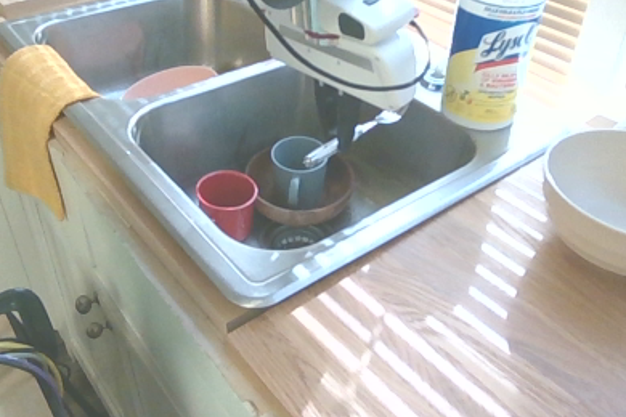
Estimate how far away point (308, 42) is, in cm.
68.4
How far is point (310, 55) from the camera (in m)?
0.689
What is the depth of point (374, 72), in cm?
62.2
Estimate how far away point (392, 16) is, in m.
0.589
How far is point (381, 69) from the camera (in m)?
0.603
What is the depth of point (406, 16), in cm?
59.7
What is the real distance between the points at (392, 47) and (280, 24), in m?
0.160
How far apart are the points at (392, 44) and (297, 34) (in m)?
0.130
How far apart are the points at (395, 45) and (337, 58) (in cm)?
7.4
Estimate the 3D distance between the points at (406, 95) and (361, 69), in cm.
5.2
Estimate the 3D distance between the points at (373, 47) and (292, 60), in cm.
14.4
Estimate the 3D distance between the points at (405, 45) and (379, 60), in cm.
3.1
